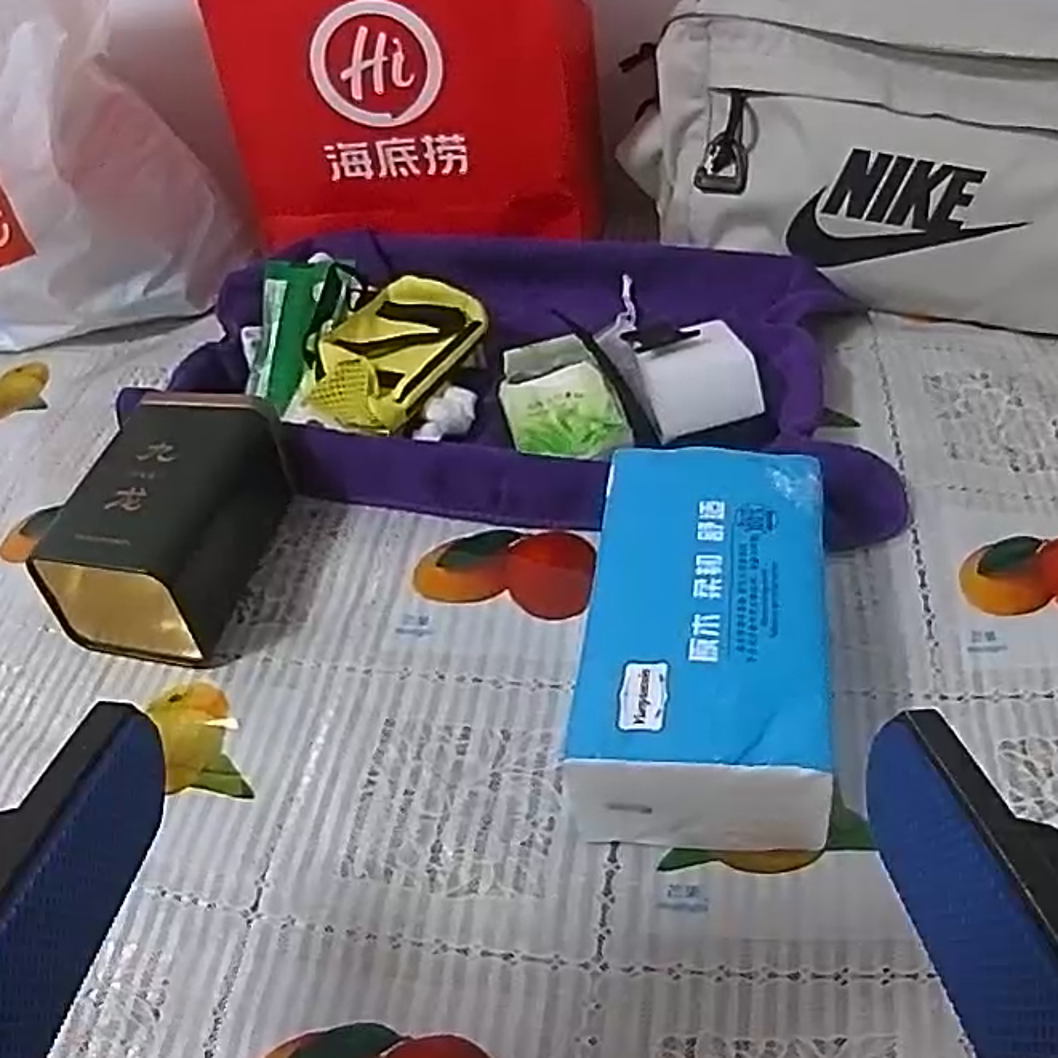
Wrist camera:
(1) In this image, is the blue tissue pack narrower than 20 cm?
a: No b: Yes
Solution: b: Yes
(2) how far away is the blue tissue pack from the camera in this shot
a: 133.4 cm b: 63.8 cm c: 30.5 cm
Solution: c: 30.5 cm
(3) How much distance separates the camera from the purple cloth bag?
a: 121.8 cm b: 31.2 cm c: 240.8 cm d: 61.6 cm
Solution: d: 61.6 cm
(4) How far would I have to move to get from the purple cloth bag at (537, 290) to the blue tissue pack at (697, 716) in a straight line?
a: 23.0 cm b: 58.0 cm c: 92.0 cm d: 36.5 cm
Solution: d: 36.5 cm
